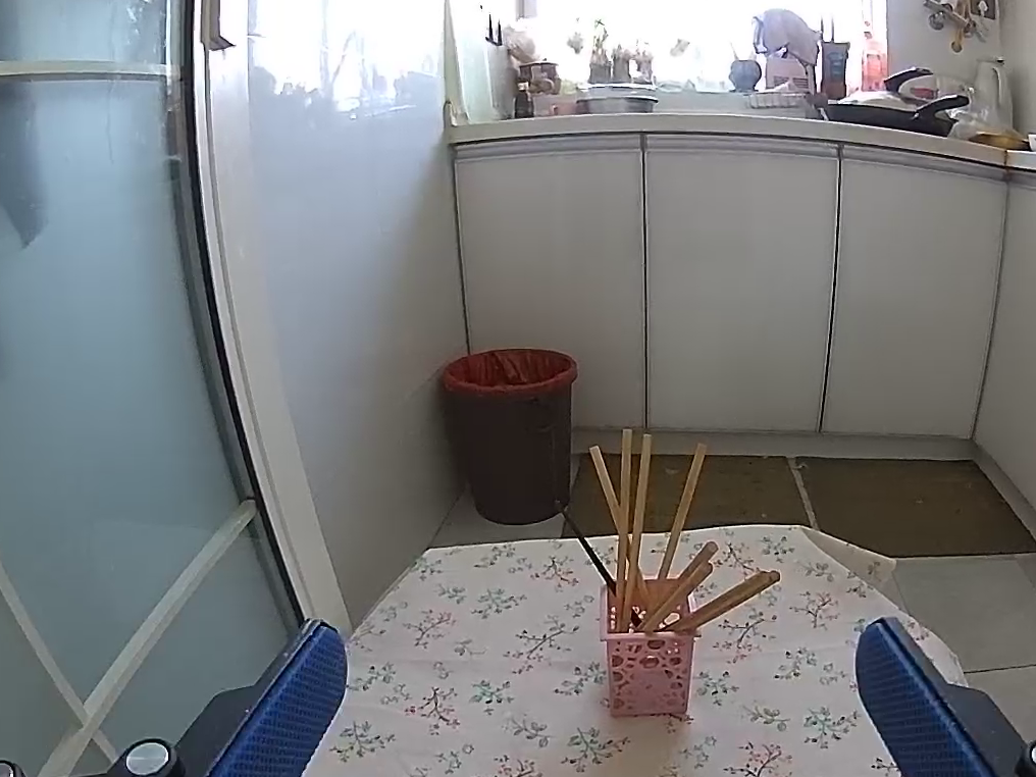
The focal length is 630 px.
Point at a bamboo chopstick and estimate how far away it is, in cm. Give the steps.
Position in the image: (697, 460)
Edges: (660, 579), (703, 445)
Size in the image = √((703 − 660)² + (579 − 445)²) = 141 px
True size ≈ 11.4 cm
Depth = focal length × true size ÷ size in the image = 630 × 11.4 ÷ 141 = 50.9 cm
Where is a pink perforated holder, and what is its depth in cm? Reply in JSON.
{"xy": [646, 667], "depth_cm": 48.3}
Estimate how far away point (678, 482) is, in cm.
137.9
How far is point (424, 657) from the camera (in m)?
0.576
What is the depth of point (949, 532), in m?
1.156
